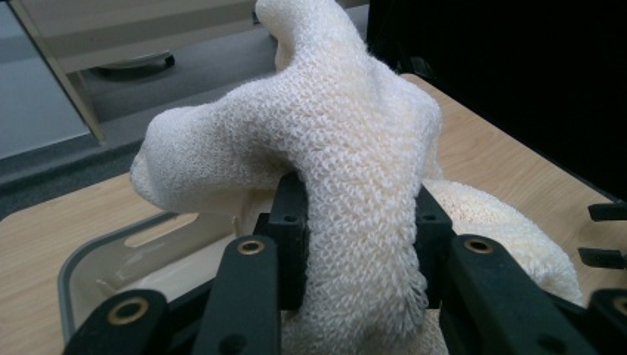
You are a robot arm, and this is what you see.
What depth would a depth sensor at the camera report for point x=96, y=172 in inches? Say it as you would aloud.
fifty inches
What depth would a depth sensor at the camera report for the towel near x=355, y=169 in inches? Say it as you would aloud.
three inches
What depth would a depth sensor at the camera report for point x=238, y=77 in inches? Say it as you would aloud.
sixty-nine inches
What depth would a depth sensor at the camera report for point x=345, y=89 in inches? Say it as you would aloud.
three inches
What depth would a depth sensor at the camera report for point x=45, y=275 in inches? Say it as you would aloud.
fifteen inches
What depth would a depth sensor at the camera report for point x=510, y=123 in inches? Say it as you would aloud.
forty-nine inches
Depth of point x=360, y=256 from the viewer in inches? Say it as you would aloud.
three inches
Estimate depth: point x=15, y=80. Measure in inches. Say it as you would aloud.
forty-three inches
